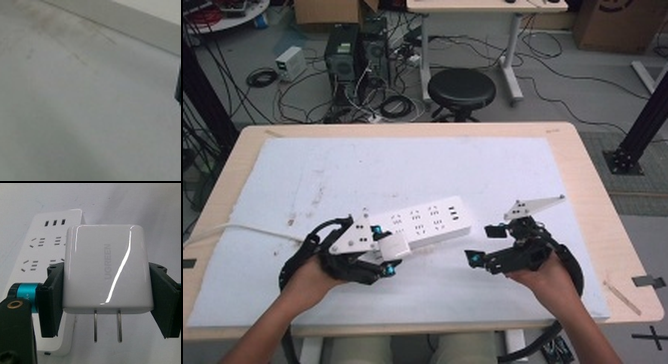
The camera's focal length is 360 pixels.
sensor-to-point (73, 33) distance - 23.7 cm
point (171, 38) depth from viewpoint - 21.2 cm
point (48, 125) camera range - 21.1 cm
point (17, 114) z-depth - 21.5 cm
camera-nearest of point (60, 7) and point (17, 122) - point (17, 122)
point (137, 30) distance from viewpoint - 22.2 cm
